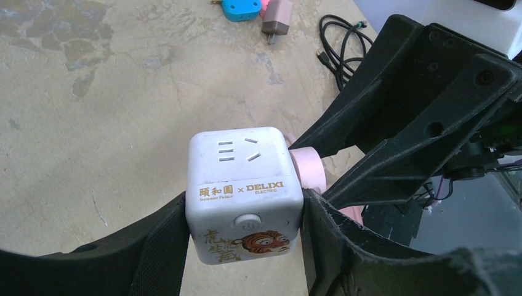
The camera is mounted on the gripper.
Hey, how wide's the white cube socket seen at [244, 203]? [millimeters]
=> 53 millimeters
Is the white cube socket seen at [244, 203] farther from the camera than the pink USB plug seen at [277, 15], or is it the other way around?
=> The pink USB plug
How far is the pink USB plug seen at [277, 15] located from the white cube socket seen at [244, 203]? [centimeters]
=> 33.5 centimeters
